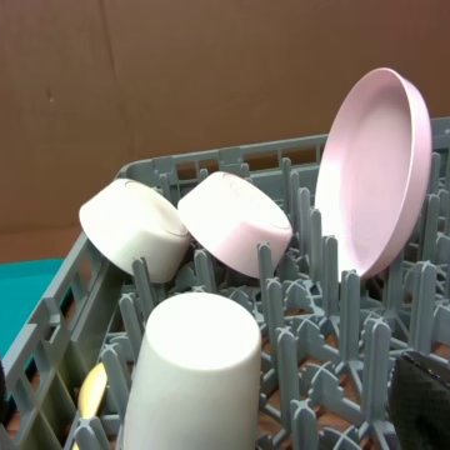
the pink bowl at [376, 156] lateral offset from jaws (cm; count left as positive): -16.3
the cup at [193, 400] forward distance from tips along the tool axis (cm): 6.1
distance camera to the pink bowl at [376, 156] (cm): 37.1
gripper line to the cup at [193, 400], vertical (wrist cam) (cm; positive means down): 7.7
